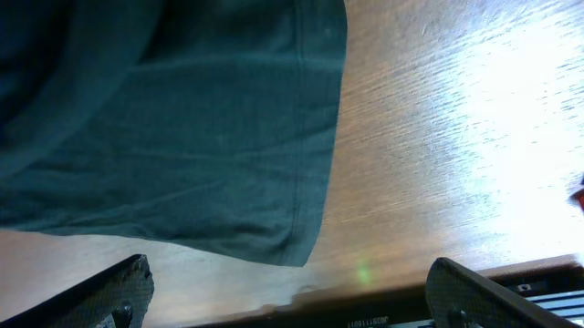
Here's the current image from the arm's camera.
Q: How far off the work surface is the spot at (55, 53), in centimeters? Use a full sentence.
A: Relative to the work surface, the height of the spot at (55, 53) is 0.0cm.
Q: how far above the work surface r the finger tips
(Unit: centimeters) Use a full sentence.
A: To bring its tips level with the work surface, the hand must descend 11.5cm.
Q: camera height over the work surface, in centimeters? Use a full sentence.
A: The camera is 16.6cm above the work surface.
